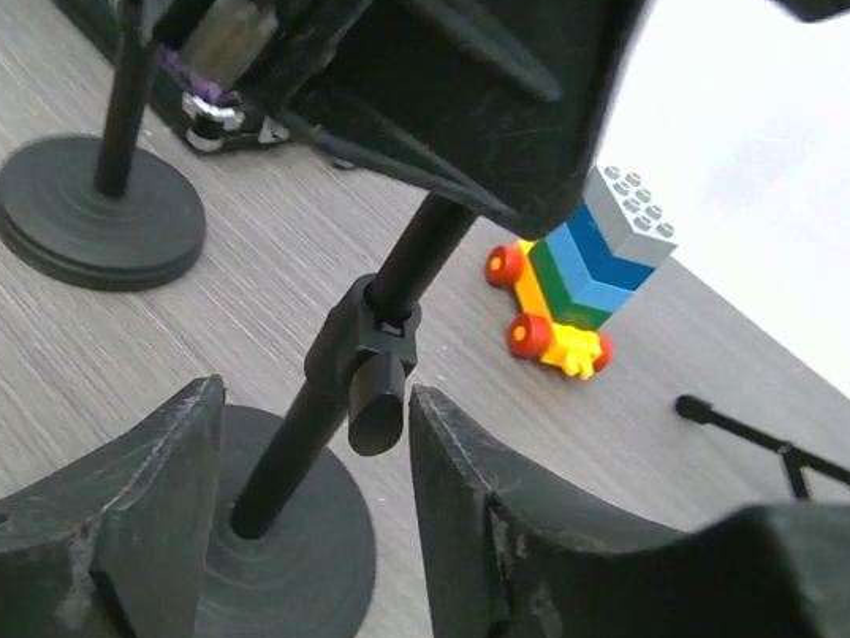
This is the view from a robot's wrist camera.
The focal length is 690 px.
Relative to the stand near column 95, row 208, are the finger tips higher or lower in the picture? lower
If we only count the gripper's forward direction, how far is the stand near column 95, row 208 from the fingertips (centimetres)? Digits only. 17.8
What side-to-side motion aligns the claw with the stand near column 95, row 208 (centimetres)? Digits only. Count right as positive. -11.2
